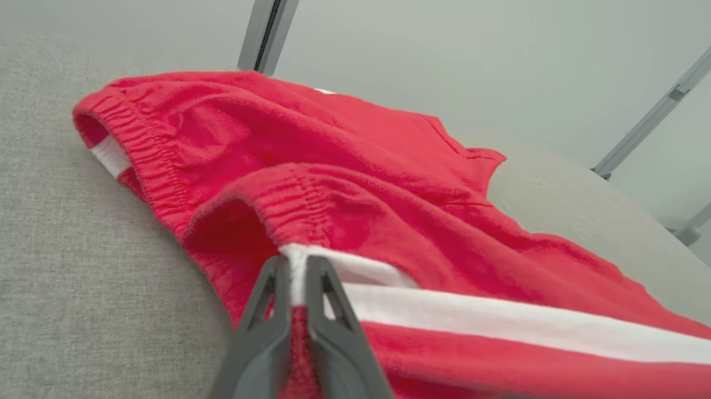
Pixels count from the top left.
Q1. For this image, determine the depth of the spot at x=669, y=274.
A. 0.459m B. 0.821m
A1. A.

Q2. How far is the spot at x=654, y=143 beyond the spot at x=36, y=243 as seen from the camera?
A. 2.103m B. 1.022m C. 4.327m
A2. B.

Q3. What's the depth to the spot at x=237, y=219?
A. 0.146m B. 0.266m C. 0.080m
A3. A.

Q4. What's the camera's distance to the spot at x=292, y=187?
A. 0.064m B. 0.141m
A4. B.

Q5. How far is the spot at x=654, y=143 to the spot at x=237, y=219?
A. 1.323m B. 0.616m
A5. A.

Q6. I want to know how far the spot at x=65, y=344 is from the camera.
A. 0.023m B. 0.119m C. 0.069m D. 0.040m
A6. B.

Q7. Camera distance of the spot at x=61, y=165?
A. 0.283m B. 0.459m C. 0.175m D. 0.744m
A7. C.

